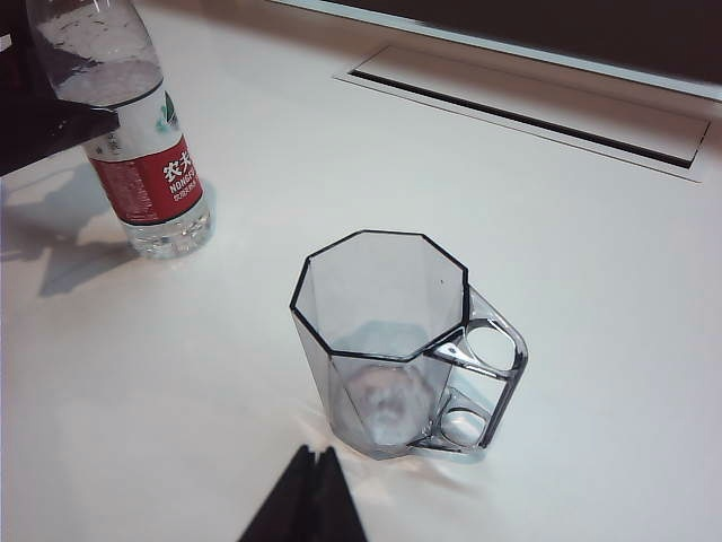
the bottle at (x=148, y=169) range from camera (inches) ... 13.4
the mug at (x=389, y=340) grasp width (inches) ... 3.5
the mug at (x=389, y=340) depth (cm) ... 29.5
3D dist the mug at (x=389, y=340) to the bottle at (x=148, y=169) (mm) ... 196
